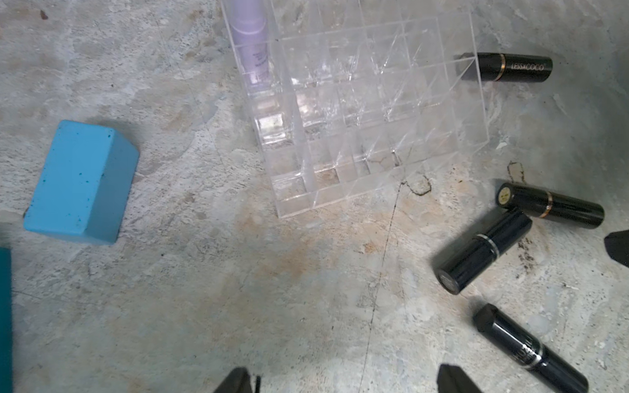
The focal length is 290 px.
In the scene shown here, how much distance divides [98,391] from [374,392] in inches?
5.94

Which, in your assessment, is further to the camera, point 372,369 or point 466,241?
point 466,241

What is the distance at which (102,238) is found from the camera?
0.173 m

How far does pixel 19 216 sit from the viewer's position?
18.7 cm

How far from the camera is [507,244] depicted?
18.6 centimetres

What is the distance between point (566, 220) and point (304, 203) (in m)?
0.196

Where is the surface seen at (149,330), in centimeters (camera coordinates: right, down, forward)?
(-9.1, 7.1, 17.3)

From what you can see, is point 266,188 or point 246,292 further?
point 266,188

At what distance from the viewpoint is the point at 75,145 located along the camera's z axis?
171 millimetres

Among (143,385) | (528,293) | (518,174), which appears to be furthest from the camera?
(518,174)

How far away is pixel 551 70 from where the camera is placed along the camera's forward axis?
23.3 cm

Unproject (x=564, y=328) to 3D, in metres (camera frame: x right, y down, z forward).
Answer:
(0.182, 0.090, 0.189)

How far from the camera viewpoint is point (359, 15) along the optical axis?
0.252 metres

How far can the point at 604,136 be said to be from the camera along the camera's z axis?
0.792 ft

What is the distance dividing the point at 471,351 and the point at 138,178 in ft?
0.784

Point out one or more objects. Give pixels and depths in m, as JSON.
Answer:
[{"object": "stone table", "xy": [294, 310], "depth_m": 0.181}, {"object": "organizer", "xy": [369, 97], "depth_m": 0.229}, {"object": "blue block", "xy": [82, 182], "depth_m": 0.166}, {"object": "lavender tube", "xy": [246, 16], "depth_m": 0.146}]

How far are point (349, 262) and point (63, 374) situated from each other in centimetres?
16.3

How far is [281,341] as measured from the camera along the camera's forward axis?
0.577ft
